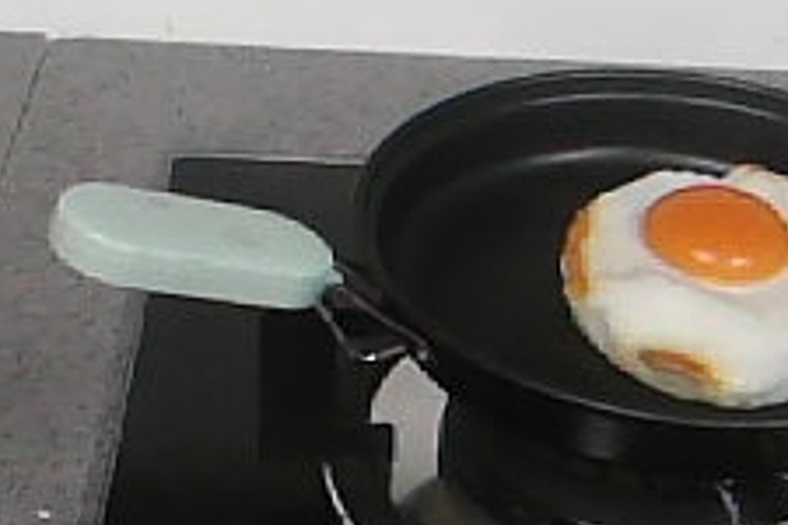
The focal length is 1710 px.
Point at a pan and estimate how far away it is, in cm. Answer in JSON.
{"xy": [471, 194], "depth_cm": 48.0}
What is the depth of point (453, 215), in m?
0.471
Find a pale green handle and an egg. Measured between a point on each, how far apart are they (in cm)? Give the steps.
Pale green handle: at (145, 239), depth ≈ 37.0 cm
Egg: at (726, 288), depth ≈ 43.7 cm
Gap in the image plane ≈ 13.9 cm
Depth gap = 43.7 − 37.0 = 6.7 cm
Straight-line distance = √(gap in the image plane² + depth gap²) = √(13.9² + 6.7²) = 15.4 cm
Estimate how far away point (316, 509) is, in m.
0.468
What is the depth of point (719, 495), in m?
0.425
